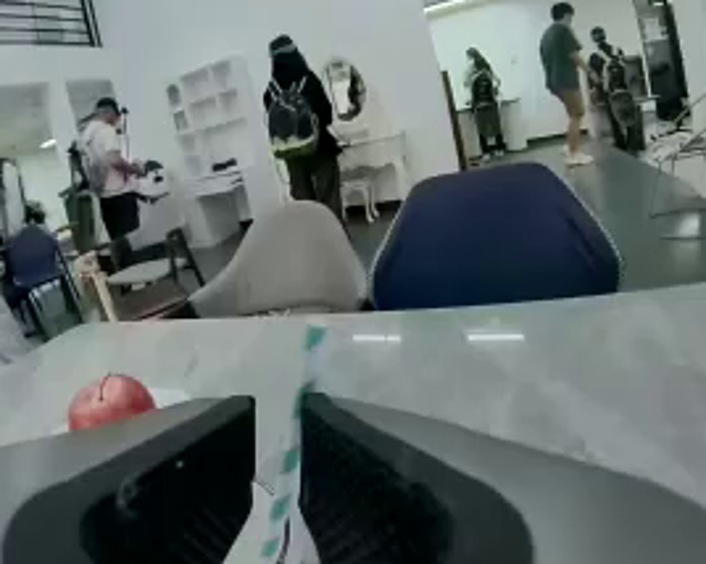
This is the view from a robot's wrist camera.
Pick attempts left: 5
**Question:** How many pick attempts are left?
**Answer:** There are 5 pick attempts left.

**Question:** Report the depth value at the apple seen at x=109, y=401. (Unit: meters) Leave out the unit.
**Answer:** 0.31

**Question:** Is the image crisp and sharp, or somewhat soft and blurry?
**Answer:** Somewhat soft and blurry

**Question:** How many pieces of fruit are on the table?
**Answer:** One

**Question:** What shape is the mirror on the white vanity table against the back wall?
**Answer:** Oval

